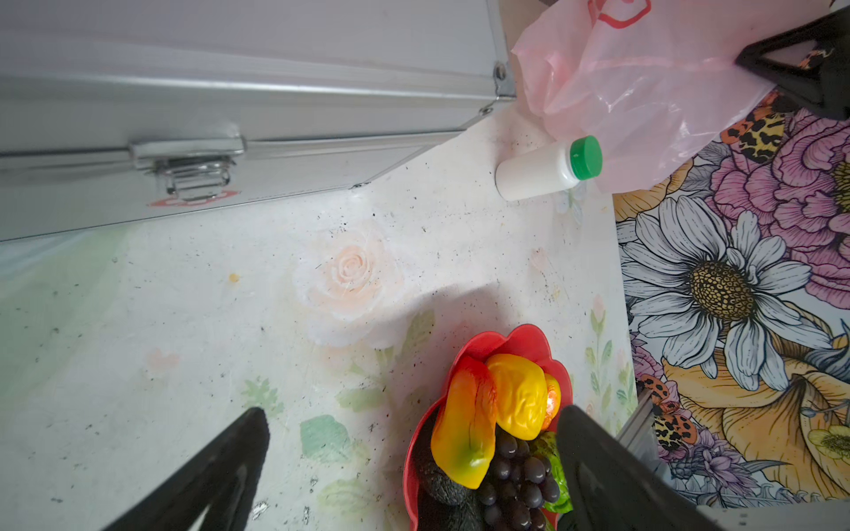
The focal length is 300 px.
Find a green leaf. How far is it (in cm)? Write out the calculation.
Location: (358, 401)
Edges: (338, 402), (385, 397)
Size in pixels = sqrt((385 - 338)^2 + (402 - 397)^2) = 47 px
Real size ≈ 4.2 cm
Distance from the camera = focal length * real size / size in pixels = 300 * 4.2 / 47 = 26.8 cm
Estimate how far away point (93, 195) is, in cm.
11.6
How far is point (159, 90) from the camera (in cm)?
6.9
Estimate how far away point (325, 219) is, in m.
0.241
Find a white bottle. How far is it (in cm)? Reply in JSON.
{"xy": [556, 167], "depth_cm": 31.3}
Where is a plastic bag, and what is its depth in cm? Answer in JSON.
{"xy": [633, 76], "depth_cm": 31.0}
